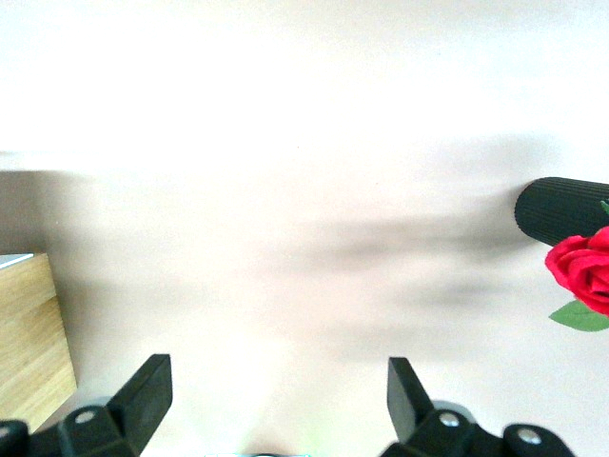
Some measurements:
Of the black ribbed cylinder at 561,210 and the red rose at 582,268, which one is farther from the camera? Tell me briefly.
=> I think the black ribbed cylinder.
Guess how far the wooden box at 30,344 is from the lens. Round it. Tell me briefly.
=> Its depth is about 57 cm.
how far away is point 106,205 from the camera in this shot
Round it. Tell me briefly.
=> Its depth is about 58 cm.
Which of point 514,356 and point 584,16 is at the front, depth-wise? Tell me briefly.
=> The nearer one is point 584,16.
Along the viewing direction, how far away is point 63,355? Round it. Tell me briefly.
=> Roughly 64 cm.
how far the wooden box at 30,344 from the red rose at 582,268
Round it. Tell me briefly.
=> Around 71 cm, point to point.
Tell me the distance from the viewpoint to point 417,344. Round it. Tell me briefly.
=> Depth: 62 cm.
